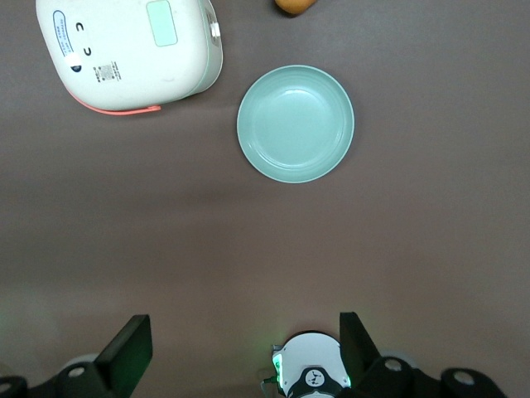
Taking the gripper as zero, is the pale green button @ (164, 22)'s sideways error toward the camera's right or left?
left
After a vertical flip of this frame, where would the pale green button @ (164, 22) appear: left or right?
left
